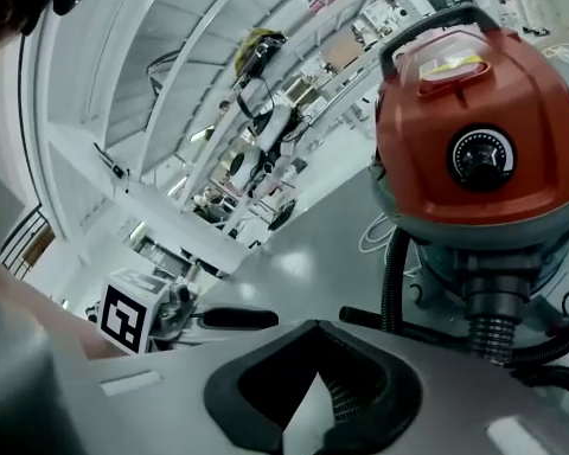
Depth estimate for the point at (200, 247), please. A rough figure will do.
Approximately 1.54 m.
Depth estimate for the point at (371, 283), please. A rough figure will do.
Approximately 0.50 m.
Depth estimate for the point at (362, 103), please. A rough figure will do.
Approximately 2.57 m.
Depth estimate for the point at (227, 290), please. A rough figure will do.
Approximately 1.60 m.
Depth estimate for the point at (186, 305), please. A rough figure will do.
Approximately 0.21 m.
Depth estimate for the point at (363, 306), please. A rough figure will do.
Approximately 0.48 m.
